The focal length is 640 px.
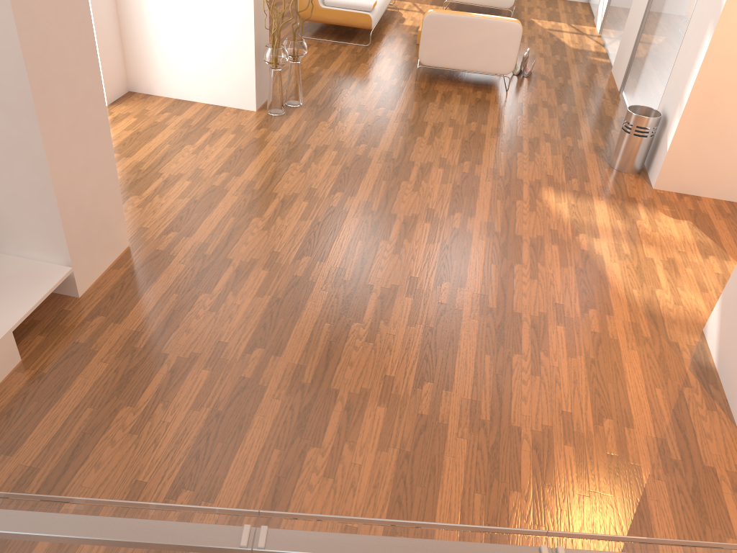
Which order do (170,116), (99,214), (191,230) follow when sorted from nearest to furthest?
(99,214), (191,230), (170,116)

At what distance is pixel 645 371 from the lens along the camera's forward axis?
3.08m

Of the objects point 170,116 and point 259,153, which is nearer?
point 259,153

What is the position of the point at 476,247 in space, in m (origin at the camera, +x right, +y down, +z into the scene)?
(0.65, -0.18, 3.86)

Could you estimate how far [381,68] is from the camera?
640 centimetres

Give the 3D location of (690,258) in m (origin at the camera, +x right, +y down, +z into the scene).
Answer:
(2.00, -0.11, 3.96)

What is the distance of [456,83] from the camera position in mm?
6222

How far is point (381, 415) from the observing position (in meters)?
2.73

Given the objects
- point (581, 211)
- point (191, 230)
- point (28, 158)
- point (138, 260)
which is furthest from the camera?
point (581, 211)

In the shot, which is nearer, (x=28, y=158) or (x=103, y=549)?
(x=103, y=549)

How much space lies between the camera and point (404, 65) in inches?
258

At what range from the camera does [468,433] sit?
8.81 ft

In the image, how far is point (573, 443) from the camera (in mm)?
2687

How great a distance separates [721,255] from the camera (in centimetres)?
401

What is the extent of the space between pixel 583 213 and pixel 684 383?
1.58 meters

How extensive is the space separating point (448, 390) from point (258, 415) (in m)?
0.85

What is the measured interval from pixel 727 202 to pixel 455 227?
2.15m

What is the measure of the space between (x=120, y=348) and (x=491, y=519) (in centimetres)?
177

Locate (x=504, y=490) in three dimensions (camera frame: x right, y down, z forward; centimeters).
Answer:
(53, 83, 247)

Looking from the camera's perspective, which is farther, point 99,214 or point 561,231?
point 561,231

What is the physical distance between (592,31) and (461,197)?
5.28 meters

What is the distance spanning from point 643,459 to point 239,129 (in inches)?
144

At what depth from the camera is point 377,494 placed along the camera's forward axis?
2407 millimetres
